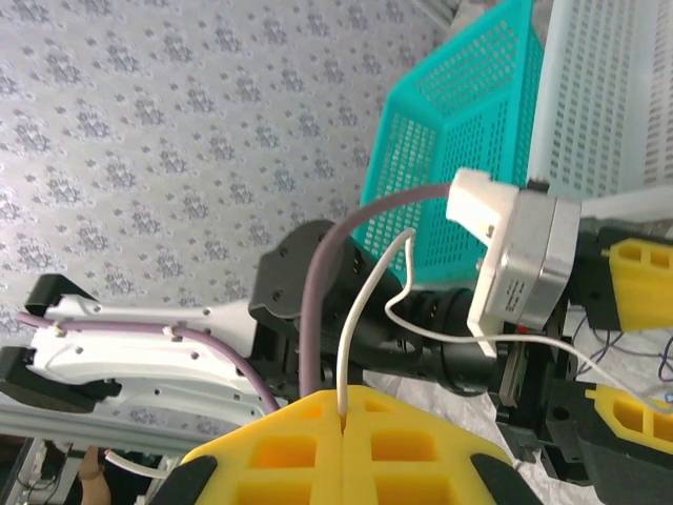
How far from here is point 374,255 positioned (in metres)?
0.589

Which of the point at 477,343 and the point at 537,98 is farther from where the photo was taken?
the point at 537,98

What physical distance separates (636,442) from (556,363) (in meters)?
0.050

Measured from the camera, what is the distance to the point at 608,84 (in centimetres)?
40.2

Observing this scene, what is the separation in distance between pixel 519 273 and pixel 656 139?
13.44 inches

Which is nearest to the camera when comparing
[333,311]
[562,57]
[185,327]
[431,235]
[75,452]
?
[333,311]

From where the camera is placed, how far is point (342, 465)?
61 mm

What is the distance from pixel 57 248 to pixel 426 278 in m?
0.587

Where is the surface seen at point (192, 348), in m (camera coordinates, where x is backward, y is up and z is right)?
(-0.300, -0.070, -0.106)

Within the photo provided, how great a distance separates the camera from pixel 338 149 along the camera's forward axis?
0.829 m

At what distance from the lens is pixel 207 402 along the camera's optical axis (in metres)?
0.427

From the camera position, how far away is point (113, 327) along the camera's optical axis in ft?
1.037

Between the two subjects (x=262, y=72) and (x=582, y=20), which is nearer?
(x=582, y=20)

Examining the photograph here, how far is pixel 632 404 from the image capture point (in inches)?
6.17

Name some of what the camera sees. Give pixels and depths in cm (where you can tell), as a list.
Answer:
- thin white cable (350, 326)
- teal basket (463, 137): 62.9 cm

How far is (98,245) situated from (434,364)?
0.648m

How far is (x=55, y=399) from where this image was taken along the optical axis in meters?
0.341

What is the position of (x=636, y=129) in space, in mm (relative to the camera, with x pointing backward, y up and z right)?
(-394, 119, 290)
